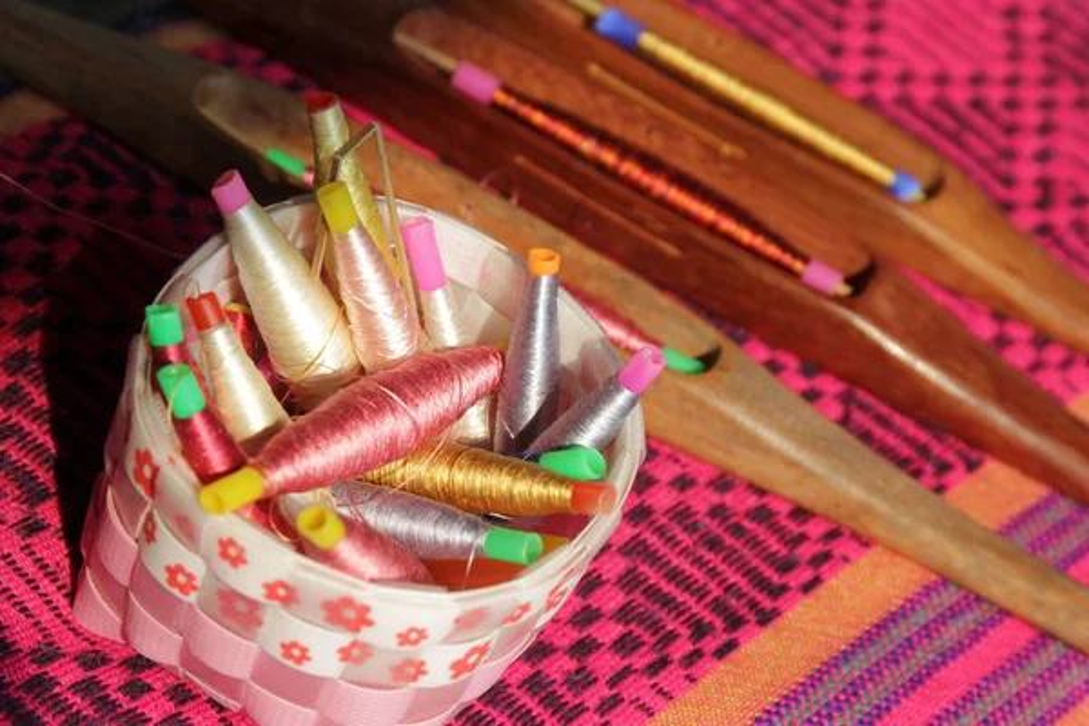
Q: The pink plastic cap located at <423, 253> to the green plastic cap located at <576, 463>, how far (millimeters)? No need to be exact. Format: JSON
A: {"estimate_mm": 55}
Q: How big is the pink plastic cap located at <423, 253> along its longest side (millimeters)? No need to be exact. Format: JSON
A: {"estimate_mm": 15}
Q: Looking at the silk thread spool located at <632, 169>, how wide is it (millimeters)? No need to be exact. Format: JSON
A: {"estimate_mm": 8}
Q: Would you mind estimating how wide the green plastic cap located at <576, 463> is (millimeters)? No need to be exact. Format: JSON
A: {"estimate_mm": 6}
Q: the pink plastic cap located at <423, 253> how wide
In millimeters, please. No need to be exact. Format: JSON
A: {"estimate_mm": 6}
Q: What's the overall length of the silk thread spool located at <632, 169> (millimeters)? No need to be exact. Format: JSON
A: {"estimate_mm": 135}
